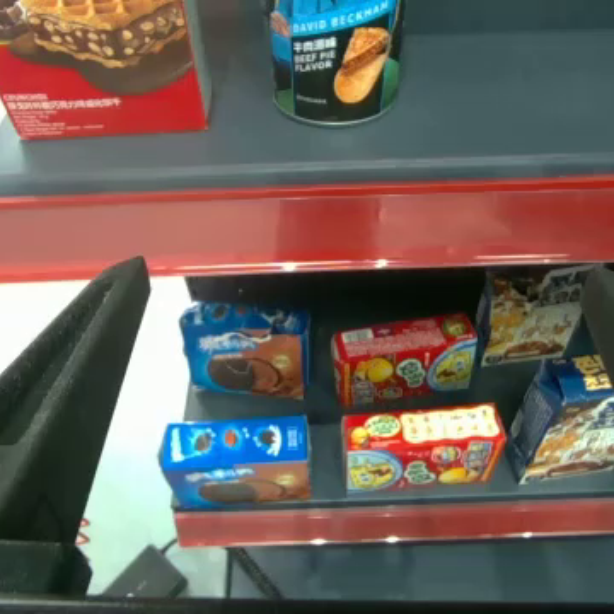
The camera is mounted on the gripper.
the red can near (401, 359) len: 0.153 m
